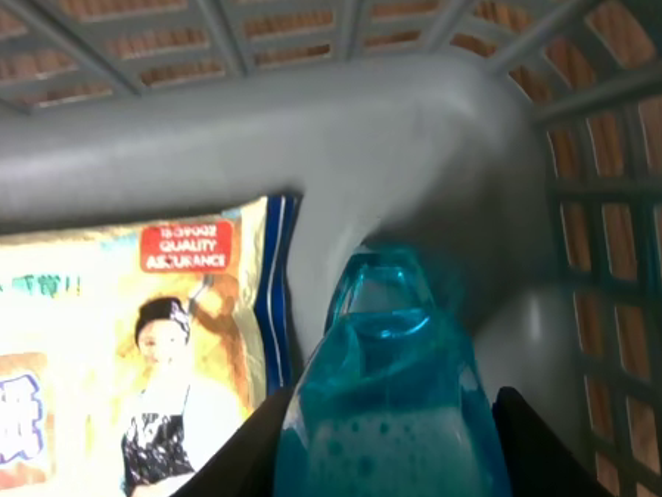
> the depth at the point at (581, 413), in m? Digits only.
0.190
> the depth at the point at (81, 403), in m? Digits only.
0.156
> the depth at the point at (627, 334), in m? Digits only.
0.155
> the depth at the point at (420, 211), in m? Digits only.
0.190
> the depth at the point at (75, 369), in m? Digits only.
0.154
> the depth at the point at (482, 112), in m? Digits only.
0.184
